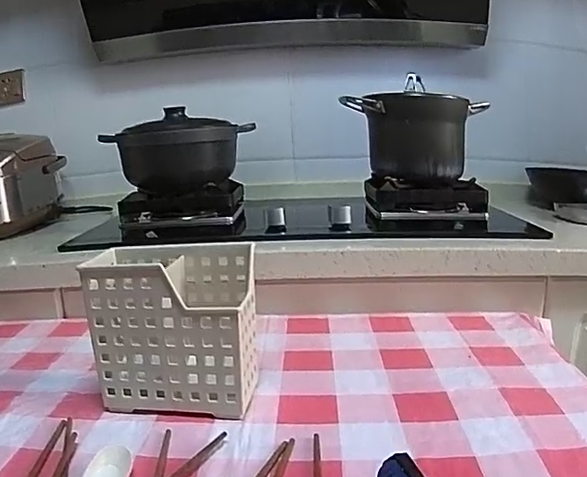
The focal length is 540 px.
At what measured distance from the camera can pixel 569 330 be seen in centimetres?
77.8

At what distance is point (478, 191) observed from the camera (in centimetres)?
94.0

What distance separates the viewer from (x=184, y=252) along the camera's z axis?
0.525 metres

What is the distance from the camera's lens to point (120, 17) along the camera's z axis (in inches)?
43.52

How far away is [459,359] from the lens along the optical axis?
0.597 m

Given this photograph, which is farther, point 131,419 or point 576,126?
point 576,126

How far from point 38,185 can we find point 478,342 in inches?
36.22

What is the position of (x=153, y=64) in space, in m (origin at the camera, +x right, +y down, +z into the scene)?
(-0.326, -0.438, 1.266)

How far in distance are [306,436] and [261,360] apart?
174 mm

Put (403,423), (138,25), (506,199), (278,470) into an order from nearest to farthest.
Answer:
1. (278,470)
2. (403,423)
3. (138,25)
4. (506,199)

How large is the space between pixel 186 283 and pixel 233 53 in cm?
88.9

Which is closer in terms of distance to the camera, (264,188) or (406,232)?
(406,232)

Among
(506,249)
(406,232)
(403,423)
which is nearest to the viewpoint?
(403,423)

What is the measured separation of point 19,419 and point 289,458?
27.4 centimetres

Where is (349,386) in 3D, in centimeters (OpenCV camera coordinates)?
(6.0, 14.8, 53.9)

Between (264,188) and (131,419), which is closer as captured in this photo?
(131,419)

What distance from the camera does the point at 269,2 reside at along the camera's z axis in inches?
43.78

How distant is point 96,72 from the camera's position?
126.8cm

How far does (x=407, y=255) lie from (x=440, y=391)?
0.248 metres

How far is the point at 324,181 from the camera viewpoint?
1.323m

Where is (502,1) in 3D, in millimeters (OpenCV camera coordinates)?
(558, -616, 1235)

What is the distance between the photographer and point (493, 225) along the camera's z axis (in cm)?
90.5

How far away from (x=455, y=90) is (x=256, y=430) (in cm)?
108.1
